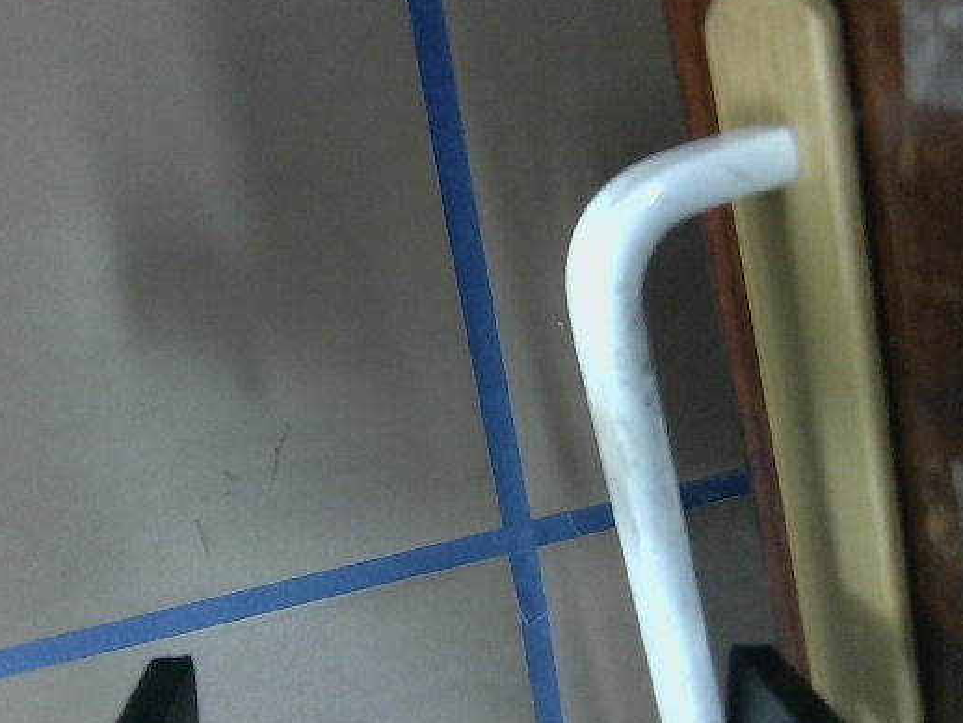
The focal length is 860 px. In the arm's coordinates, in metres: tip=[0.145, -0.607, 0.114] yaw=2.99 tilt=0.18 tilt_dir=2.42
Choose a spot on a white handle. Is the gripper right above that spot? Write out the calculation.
White handle: pixel (705, 173)
Where the gripper would land: (371, 465)
Error right in the picture ≈ 0.042 m
Error up in the picture ≈ 0.089 m
Picture right, in the arm's axes = (cos(yaw), sin(yaw)) = (cos(2.99), sin(2.99)) = (-0.989, 0.151)
Picture up, in the arm's axes = (-sin(yaw), cos(yaw)) = (-0.151, -0.989)
Move = error right × picture right + error up × picture up = 0.042 × (-0.989, 0.151) + 0.089 × (-0.151, -0.989) = (-0.055, -0.082) m
New position = tip + move = (0.145, -0.607) + (-0.055, -0.082) = (0.090, -0.689) m
Length of the move = √((-0.055)² + (-0.082)²) = 0.099 m
Lined up (within 0.02 m)? 0.099 ≥ 0.02, so no
